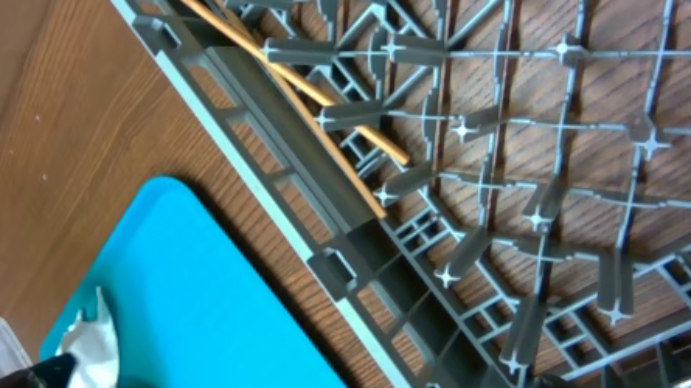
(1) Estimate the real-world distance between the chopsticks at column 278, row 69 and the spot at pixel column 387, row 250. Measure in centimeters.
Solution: Close to 14.6 cm.
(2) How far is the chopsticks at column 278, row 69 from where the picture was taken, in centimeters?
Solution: I'd say 35.0 cm.
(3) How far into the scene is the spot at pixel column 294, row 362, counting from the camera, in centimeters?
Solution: 44.1 cm from the camera.
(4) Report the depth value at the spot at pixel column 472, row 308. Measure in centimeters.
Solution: Approximately 35.1 cm.
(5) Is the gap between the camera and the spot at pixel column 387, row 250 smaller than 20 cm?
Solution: no
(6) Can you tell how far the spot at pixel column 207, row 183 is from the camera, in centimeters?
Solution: It's about 44.6 cm away.
